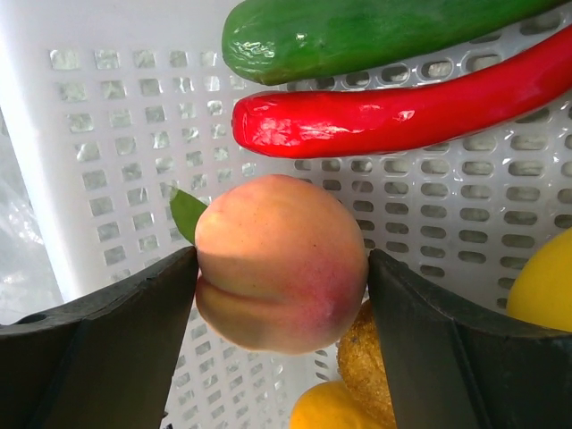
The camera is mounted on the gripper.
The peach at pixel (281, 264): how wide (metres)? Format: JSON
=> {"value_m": 0.063}
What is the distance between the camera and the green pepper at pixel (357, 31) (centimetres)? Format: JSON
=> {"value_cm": 11.3}
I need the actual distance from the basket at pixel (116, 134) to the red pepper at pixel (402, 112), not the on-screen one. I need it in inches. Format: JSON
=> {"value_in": 4.1}
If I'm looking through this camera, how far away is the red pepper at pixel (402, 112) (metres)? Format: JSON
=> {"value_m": 0.118}
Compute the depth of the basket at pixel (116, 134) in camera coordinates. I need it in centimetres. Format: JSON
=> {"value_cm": 13.0}
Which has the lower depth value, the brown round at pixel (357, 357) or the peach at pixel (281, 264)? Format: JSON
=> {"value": "peach"}
